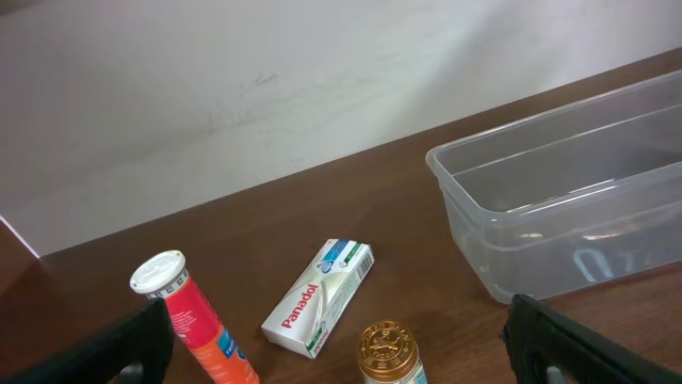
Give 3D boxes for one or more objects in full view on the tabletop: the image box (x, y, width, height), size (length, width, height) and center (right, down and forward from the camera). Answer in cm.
- white Panadol box: [261, 239, 113, 119], [11.7, 4.8, 3.2], [-1.5, 9.7, 32.3] cm

